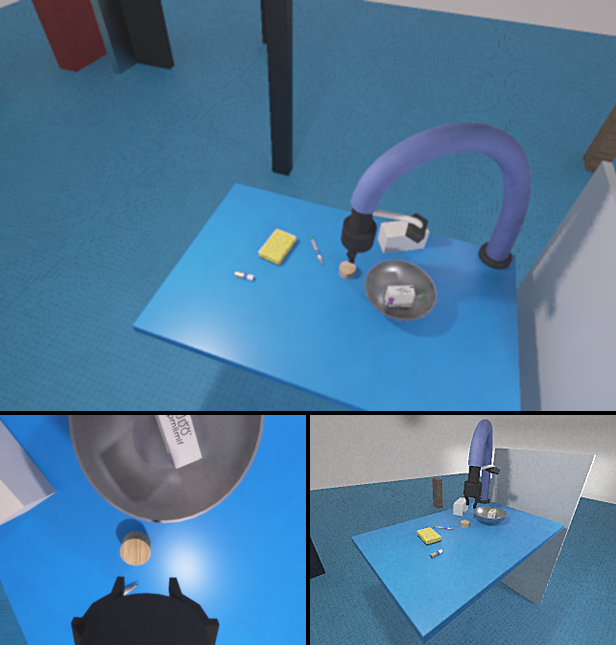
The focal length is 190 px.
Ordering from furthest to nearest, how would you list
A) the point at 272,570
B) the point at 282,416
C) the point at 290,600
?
the point at 290,600 → the point at 272,570 → the point at 282,416

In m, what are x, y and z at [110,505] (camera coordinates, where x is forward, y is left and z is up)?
(0.263, 0.059, 0.034)

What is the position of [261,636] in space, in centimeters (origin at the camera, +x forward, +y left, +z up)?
(36.5, -20.9, -20.5)

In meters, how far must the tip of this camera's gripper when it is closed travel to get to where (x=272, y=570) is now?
0.232

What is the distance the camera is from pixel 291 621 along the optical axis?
0.348 m

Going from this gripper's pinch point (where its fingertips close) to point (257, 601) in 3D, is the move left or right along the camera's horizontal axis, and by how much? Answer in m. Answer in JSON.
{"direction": "right", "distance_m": 0.187}

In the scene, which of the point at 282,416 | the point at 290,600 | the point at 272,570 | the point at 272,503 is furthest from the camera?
the point at 290,600

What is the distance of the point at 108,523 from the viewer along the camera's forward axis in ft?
0.898

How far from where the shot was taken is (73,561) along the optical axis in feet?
0.986

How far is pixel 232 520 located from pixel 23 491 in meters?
0.261

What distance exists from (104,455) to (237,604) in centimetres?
31.9

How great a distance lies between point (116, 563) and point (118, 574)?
22 mm

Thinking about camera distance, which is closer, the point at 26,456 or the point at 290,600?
the point at 26,456

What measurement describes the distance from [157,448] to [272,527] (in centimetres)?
19.7

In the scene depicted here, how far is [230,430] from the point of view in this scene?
0.204 meters

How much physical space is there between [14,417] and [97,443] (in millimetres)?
108

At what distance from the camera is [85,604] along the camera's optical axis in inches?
13.26

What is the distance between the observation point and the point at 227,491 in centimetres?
20.1

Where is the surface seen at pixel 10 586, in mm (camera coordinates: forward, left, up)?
(322, 242, -96)

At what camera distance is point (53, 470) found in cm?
24.5

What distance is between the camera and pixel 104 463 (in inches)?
8.53

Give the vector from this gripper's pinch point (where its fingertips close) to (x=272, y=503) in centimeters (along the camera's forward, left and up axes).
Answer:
(7.7, -16.9, 8.7)

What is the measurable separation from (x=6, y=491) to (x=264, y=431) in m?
0.289

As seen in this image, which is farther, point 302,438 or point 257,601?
point 257,601

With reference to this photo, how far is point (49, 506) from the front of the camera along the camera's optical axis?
0.868 feet

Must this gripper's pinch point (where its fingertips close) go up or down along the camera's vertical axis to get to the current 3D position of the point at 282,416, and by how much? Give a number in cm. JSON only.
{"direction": "up", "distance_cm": 18.1}

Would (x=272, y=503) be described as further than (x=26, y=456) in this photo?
Yes
